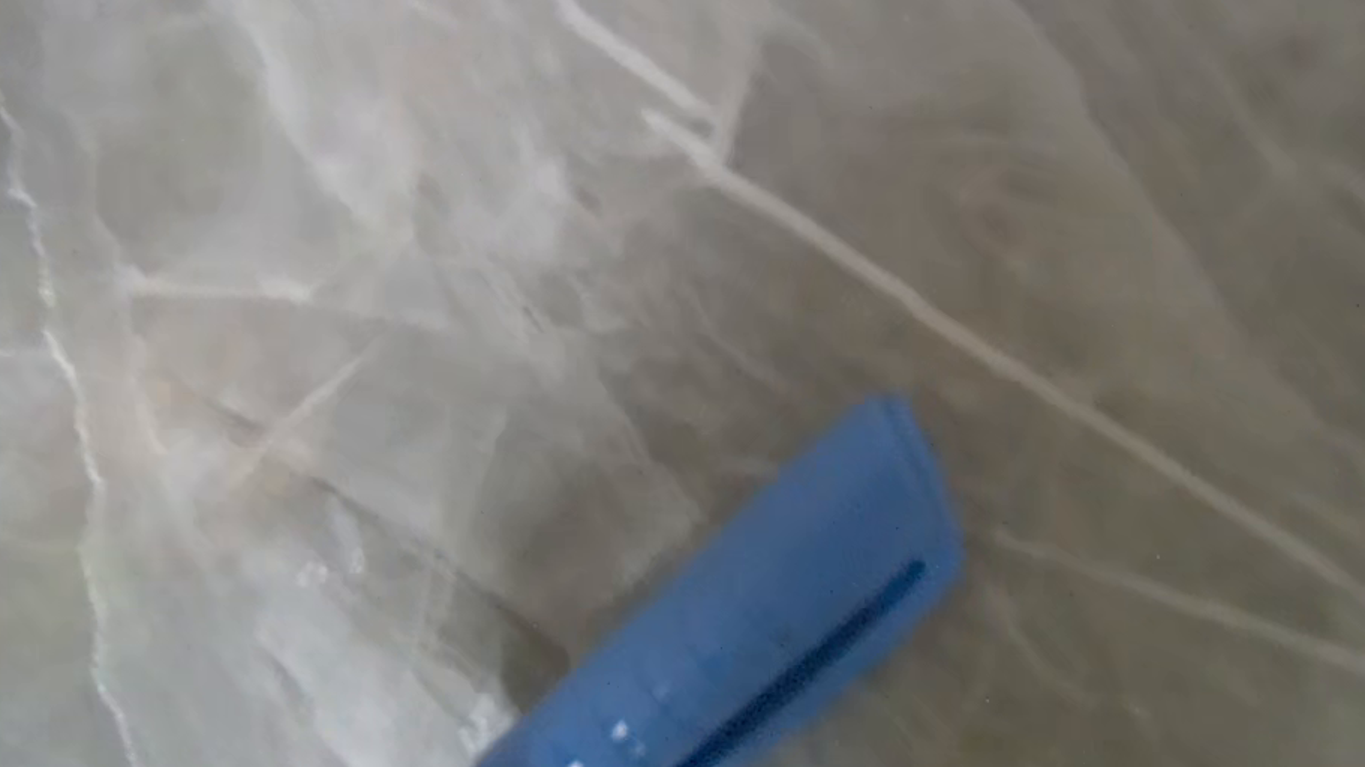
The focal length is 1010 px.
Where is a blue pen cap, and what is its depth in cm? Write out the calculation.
Pixel: (839, 555)
Opposite edges: (662, 587), (791, 731)
Span in the image = √((791 - 662)² + (731 - 587)²) = 193 px
Real span ≈ 1.8 cm
Distance from the camera = focal length × real span / span in the image = 1010 × 1.8 / 193 = 9.4 cm
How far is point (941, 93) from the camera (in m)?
0.091
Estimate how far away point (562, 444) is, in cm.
10.7
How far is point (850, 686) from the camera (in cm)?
9.9
